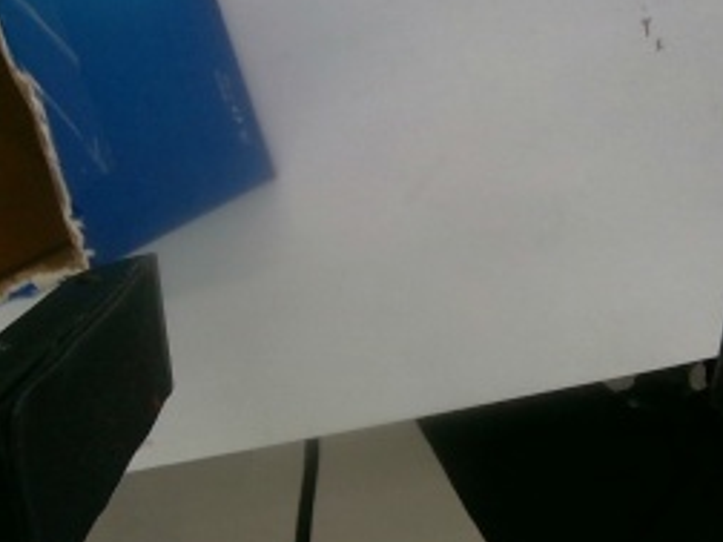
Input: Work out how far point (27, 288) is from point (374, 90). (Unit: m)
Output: about 0.181 m
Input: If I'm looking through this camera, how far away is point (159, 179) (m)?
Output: about 0.186 m
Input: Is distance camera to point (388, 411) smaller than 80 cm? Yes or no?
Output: yes
